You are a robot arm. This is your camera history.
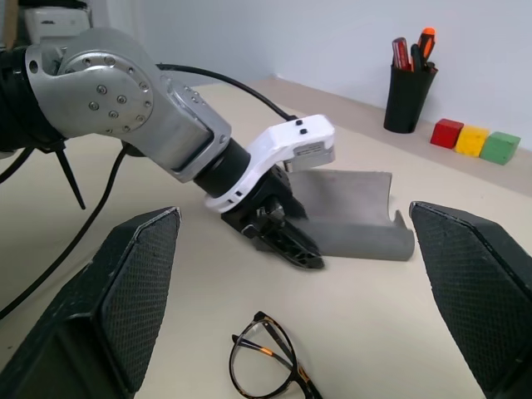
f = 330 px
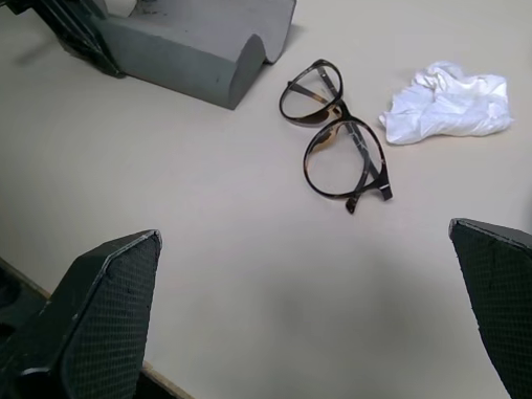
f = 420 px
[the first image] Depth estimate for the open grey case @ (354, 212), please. approx. 38.9 cm
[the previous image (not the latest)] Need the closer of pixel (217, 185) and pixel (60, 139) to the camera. pixel (60, 139)
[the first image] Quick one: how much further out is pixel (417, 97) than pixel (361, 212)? approx. 20.3 cm
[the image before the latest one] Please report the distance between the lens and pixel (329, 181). approx. 38.1 cm
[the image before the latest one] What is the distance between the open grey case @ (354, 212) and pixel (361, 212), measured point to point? approx. 0.9 cm
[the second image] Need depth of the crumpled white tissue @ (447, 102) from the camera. approx. 27.7 cm
